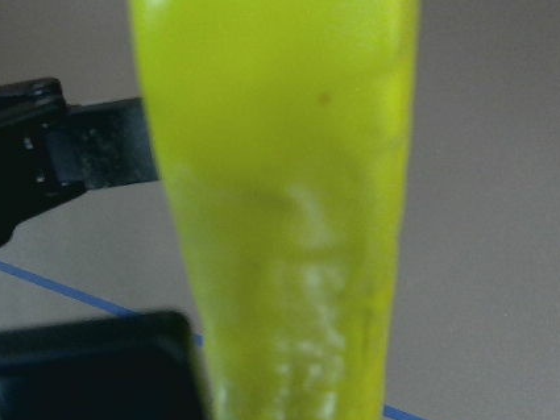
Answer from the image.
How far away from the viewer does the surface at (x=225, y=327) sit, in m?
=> The camera is 0.153 meters from the surface at (x=225, y=327).
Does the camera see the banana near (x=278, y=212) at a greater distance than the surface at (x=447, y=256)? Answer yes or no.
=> No
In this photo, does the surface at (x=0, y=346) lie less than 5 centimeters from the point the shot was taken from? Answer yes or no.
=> No
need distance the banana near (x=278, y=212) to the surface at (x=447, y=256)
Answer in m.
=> About 0.264 meters, straight-line.
